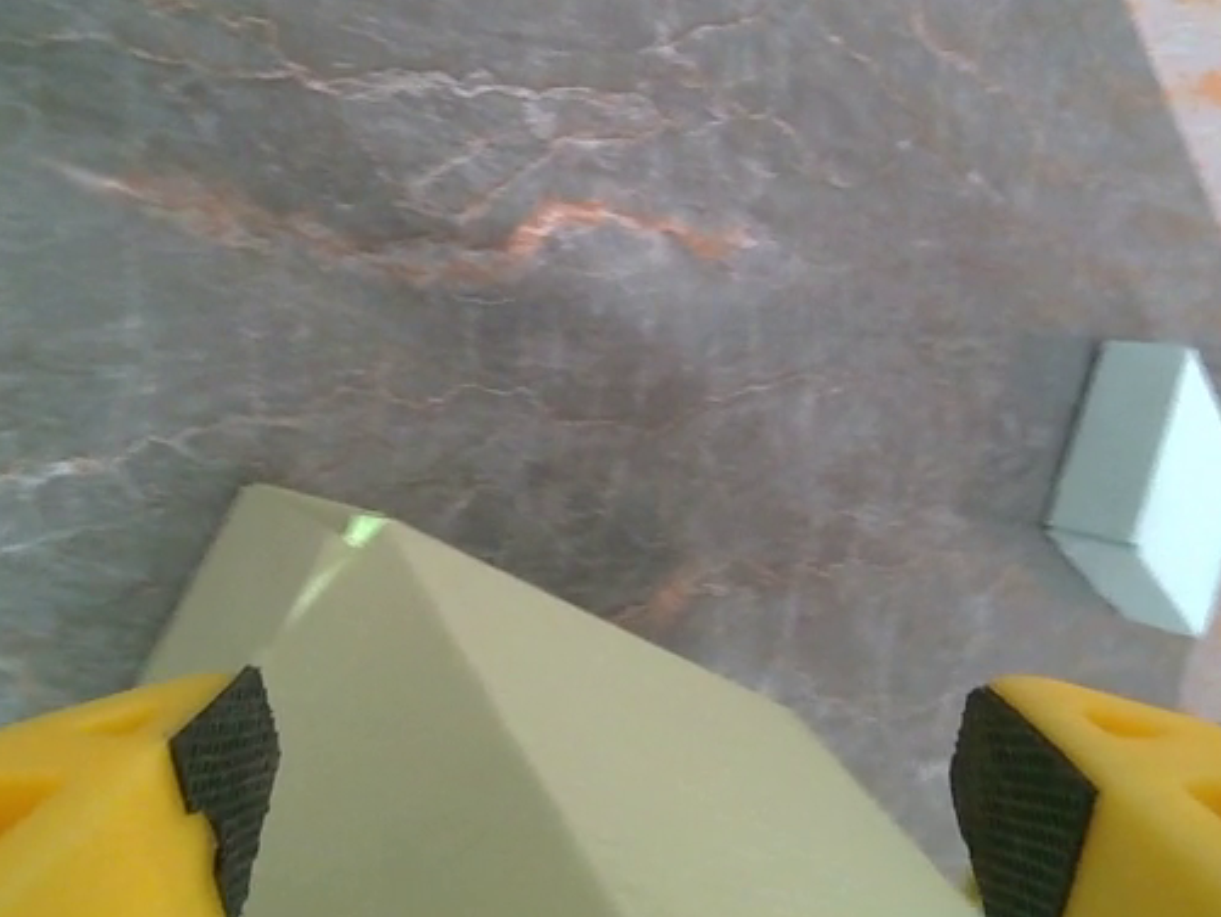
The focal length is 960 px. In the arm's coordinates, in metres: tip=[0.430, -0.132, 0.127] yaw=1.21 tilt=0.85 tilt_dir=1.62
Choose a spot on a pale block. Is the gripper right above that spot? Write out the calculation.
Pale block: pixel (1151, 485)
Where the gripper would land: (166, 497)
Error right in the image ~ 0.410 m
Error up in the image ~ -0.074 m
Image right, in the arm's axes = (cos(yaw), sin(yaw)) = (cos(1.21), sin(1.21)) = (0.353, 0.936)
Image up, in the arm's axes = (-sin(yaw), cos(yaw)) = (-0.936, 0.353)
Move = error right * image right + error up * image up = 0.410 * (0.353, 0.936) + (-0.074) * (-0.936, 0.353) = (0.214, 0.358) m
Target = tip + move = (0.430, -0.132) + (0.214, 0.358) = (0.644, 0.226) m
Length of the move = sqrt(0.214**2 + 0.358**2) = 0.417 m
Lined up (within 0.02 m)? 0.417 >= 0.02, so no
